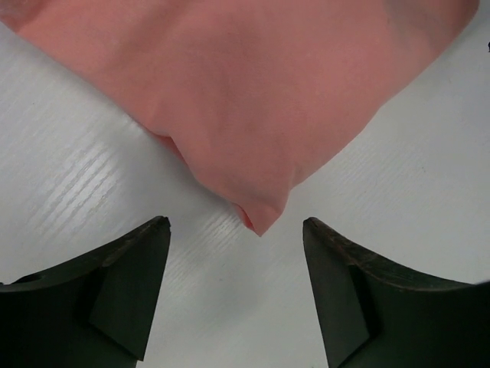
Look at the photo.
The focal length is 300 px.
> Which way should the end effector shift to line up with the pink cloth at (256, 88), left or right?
Relative to the gripper, the pink cloth at (256, 88) is on the right.
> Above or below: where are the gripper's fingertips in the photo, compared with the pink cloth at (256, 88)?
In the photo, the gripper's fingertips are below the pink cloth at (256, 88).
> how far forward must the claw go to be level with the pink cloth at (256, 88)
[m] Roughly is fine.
For the fingertips to be even with the pink cloth at (256, 88), the arm must advance 0.05 m.
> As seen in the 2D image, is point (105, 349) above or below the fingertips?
Point (105, 349) appears below the fingertips in the 2D image.
